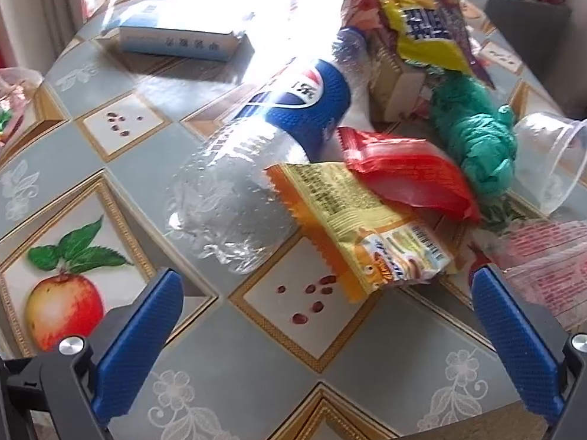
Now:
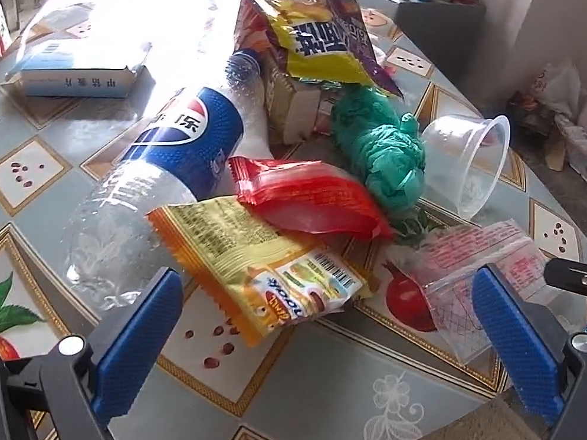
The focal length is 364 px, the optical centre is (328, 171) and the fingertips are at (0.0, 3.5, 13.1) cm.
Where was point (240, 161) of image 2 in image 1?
[348, 132]
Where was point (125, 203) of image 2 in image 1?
[245, 157]
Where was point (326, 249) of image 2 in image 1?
[422, 223]
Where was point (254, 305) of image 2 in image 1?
[362, 264]
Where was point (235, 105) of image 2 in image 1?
[345, 79]
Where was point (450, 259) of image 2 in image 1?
[528, 249]
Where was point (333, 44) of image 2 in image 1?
[439, 31]
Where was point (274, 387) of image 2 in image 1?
[355, 349]
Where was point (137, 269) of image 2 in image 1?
[250, 221]
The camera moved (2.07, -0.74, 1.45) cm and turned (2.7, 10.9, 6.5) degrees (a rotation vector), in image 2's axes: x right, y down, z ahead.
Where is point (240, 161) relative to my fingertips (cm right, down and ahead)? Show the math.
Same point in image 1: (348, 132)
Lens distortion: small
With the camera's turn undone = (348, 132) rotated by (-2.7, -10.9, -6.5) degrees = (275, 151)
Parallax in x = 275 - 240 = 35 px
Pixels from centre = 275 - 328 = -53 px
Depth = (focal length * move right - pixels from centre * move ahead) / parallax = (364 * 2.07 - (-53) * 1.45) / 35 = (753.48 - (-76.85)) / 35 = 830.33 / 35 = 23.7 cm
Right of the camera ~ -5.9 cm
Down from the camera ~ -0.6 cm
Offset = (right, down, depth) - fingertips = (-5.9, -0.6, 23.7) - (0.0, 3.5, 13.1) = (-5.9, -4.1, 10.6) cm
Would the fingertips close on that exact spot? no
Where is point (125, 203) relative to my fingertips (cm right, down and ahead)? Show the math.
Same point in image 1: (245, 157)
Lens distortion: too large to triangulate
Estimated depth ~ 15.0 cm
Right of the camera ~ -9.5 cm
Down from the camera ~ 1.5 cm
Offset = (right, down, depth) - fingertips = (-9.5, 1.5, 15.0) - (0.0, 3.5, 13.1) = (-9.5, -2.0, 1.9) cm
Would the fingertips close on that exact spot? no
